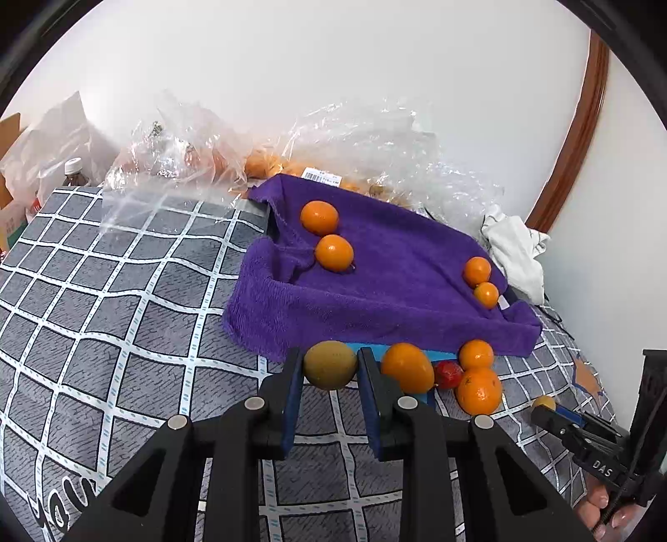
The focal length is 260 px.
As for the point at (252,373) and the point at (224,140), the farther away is the point at (224,140).
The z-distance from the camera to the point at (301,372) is 10.8 cm.
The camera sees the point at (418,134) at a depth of 40.8 cm.
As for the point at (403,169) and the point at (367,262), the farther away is the point at (403,169).
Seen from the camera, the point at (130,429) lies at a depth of 8.3 cm.
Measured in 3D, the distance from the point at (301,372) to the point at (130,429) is 9.5 cm.
